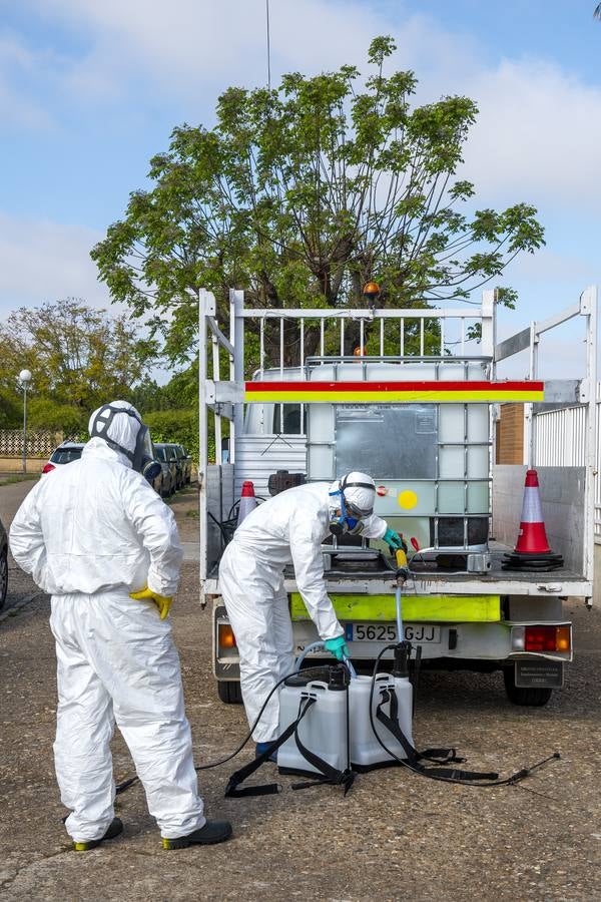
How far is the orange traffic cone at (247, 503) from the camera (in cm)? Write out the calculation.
Edges: (244, 481), (238, 526)
True size ≈ 29.5 cm
Size in the image = sqrt((244 - 238)^2 + (526 - 481)^2) = 45 px
Focal length ≈ 1090 px
Depth = focal length * true size / size in the image = 1090 * 29.5 / 45 = 714.6 cm
